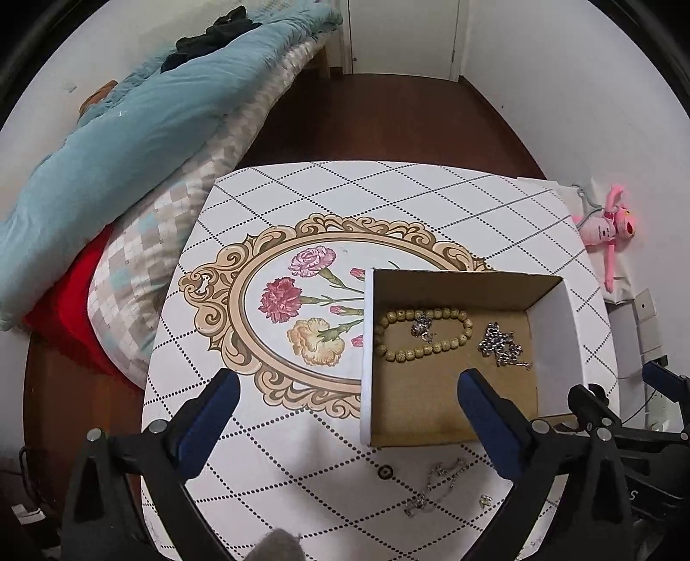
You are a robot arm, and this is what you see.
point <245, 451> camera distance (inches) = 8
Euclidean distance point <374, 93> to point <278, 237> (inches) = 66
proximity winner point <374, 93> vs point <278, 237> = point <278, 237>
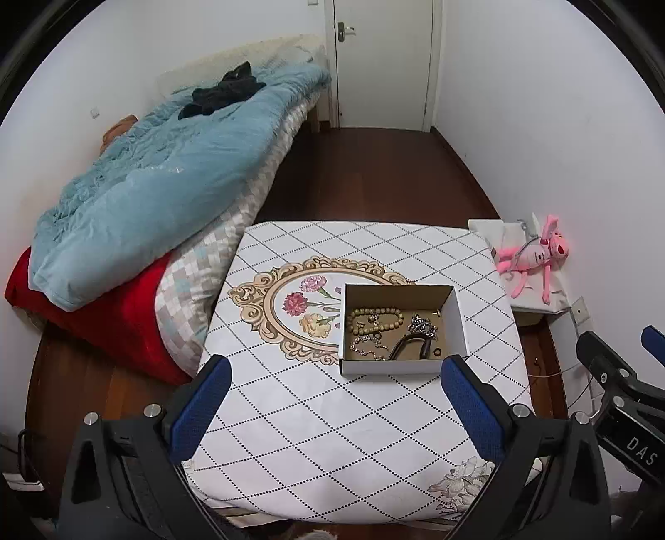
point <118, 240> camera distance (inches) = 14
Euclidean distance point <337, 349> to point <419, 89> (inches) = 92
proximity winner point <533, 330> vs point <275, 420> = point <275, 420>
